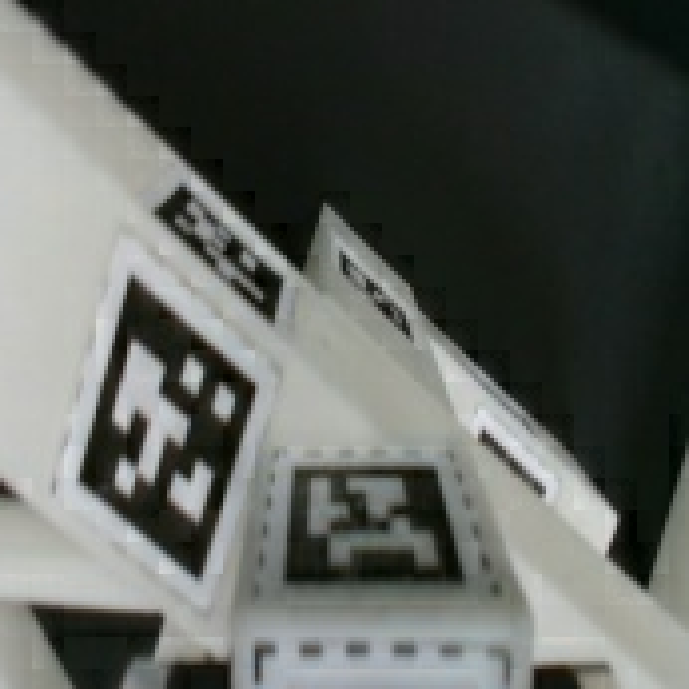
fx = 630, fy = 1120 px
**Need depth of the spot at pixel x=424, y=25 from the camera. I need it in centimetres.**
Roughly 17.9 centimetres

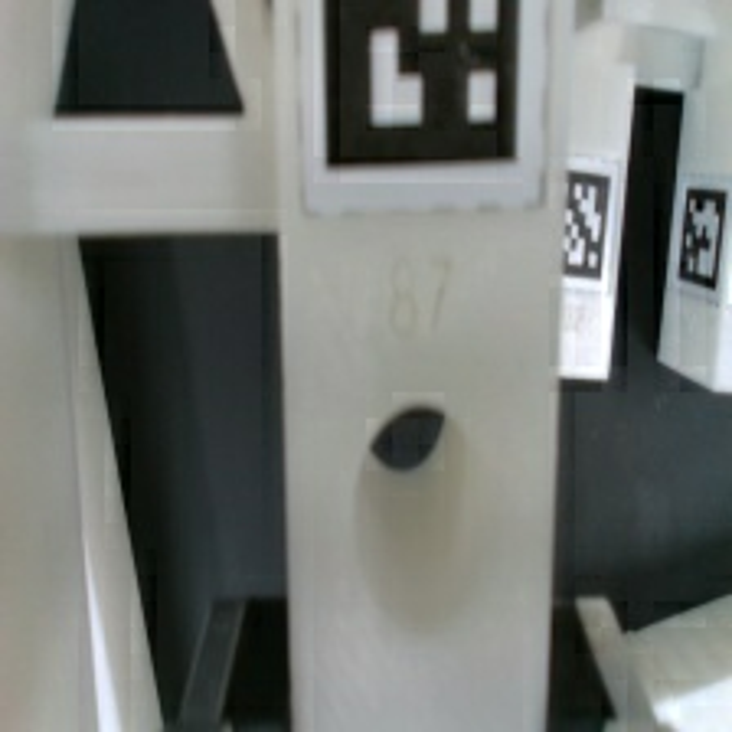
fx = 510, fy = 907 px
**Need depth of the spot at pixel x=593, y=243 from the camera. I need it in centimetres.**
Roughly 17.6 centimetres

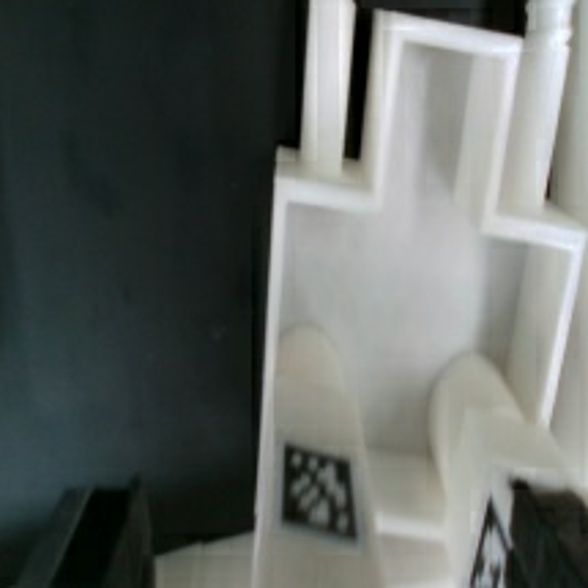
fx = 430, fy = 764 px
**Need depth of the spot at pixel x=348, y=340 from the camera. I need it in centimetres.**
Roughly 18.2 centimetres

